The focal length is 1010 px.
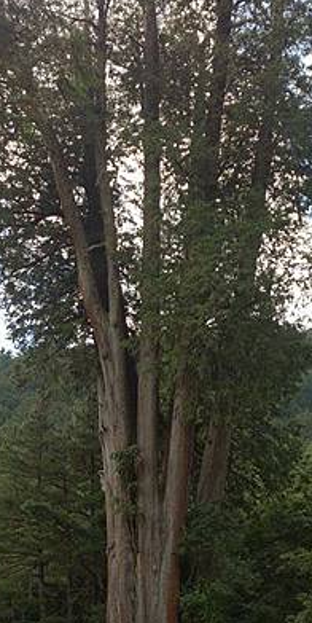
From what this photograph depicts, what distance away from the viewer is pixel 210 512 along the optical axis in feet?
70.2

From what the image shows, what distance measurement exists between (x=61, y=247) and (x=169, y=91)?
5165mm

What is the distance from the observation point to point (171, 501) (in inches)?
841

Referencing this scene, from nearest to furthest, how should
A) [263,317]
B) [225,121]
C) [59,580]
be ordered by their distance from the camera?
[263,317], [225,121], [59,580]

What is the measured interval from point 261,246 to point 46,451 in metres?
13.3

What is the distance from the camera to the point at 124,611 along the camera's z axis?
21.1 m

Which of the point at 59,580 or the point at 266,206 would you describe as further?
the point at 59,580

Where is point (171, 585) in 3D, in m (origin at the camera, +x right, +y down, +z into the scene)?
(0.31, 5.71, 20.83)

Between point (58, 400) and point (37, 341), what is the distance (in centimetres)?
543

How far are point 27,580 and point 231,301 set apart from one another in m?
14.2

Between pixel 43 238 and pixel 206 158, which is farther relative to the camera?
pixel 43 238

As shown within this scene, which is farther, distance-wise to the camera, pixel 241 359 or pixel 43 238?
pixel 43 238

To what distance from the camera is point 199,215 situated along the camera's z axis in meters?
19.6

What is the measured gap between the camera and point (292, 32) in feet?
66.6

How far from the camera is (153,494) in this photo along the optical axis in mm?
21751

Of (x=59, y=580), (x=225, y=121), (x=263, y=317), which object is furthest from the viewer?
(x=59, y=580)

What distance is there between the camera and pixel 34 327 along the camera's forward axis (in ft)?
83.7

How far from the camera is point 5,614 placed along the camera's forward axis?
95.3 feet

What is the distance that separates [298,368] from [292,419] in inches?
279

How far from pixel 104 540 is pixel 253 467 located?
5360mm

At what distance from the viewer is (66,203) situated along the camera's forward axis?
23.8m

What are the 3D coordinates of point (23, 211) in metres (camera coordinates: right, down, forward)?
(-3.26, -2.46, 24.85)

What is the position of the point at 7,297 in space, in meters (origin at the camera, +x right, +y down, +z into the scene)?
(-3.73, -0.36, 25.34)
